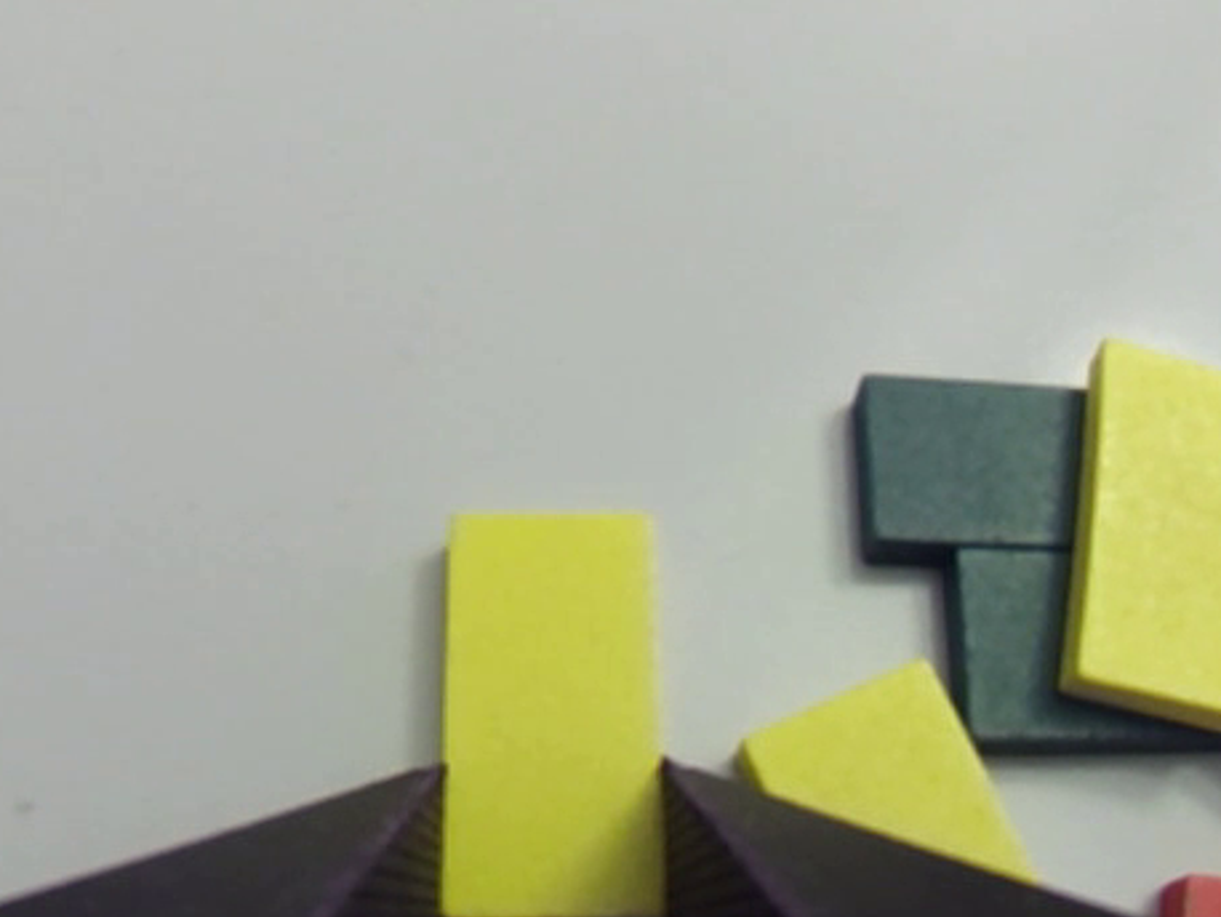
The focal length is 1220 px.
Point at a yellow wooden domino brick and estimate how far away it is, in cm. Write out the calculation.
Location: (547, 571)
Edges: (443, 718), (657, 718)
Size in the image = 657 - 443 = 214 px
True size ≈ 2.3 cm
Distance from the camera = focal length · true size / size in the image = 1220 · 2.3 / 214 = 13.1 cm
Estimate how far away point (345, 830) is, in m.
0.093
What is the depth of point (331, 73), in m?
0.164
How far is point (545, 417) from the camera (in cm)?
13.7
